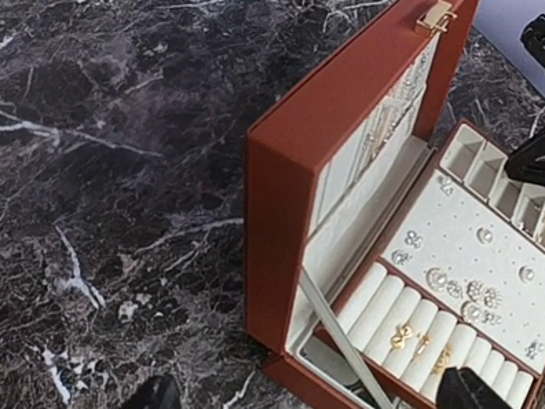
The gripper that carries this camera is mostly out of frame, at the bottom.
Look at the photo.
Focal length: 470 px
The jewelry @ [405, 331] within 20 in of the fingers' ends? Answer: yep
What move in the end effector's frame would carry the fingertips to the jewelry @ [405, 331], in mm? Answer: It's 62 mm to the right, 129 mm down and 141 mm forward.
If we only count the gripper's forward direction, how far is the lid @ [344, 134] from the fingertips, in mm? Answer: Approximately 88 mm.
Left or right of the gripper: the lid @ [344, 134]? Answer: Confirmed: right.
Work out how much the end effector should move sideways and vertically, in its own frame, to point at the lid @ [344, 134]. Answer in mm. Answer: To center the lid @ [344, 134] on the tool axis, the gripper moves 12 mm to the right and 25 mm up.
